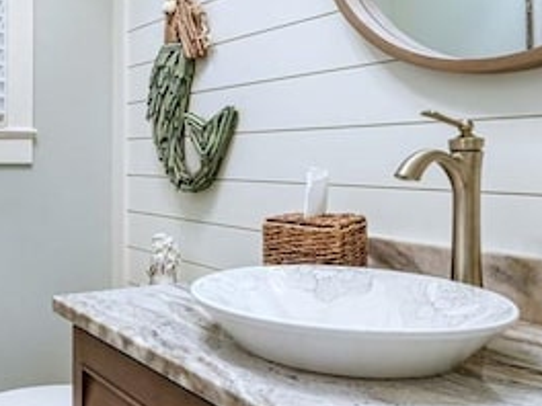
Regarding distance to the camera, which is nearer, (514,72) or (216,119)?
(514,72)

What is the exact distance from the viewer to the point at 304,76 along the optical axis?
1.46m

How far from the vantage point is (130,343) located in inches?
37.2

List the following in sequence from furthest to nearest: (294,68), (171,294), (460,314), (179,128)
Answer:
(179,128)
(294,68)
(171,294)
(460,314)

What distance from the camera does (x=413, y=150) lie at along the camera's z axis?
1.27 metres

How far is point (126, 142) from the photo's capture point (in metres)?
2.15

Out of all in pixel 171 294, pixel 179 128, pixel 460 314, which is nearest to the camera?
pixel 460 314

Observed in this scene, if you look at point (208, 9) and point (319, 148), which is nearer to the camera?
point (319, 148)

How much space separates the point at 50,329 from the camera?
2085mm

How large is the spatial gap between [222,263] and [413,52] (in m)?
0.79

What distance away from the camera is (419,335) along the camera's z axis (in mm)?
789

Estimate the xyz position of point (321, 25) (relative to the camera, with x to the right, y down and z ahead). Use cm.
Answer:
(10, -39, 141)

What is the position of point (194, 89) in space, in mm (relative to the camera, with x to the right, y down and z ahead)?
(-223, -329, 1802)

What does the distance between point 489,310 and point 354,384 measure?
0.23 m

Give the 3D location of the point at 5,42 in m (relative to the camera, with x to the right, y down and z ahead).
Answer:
(-0.86, -0.52, 1.90)

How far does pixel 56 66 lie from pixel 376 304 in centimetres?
143

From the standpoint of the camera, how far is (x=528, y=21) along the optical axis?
1.11 metres

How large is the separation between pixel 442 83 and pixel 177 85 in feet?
2.68

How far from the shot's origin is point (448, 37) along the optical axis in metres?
1.21

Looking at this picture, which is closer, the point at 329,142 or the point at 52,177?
the point at 329,142

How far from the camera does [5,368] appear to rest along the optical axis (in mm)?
1986

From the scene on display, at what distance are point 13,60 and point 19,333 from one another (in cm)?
91

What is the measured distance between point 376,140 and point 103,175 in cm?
115
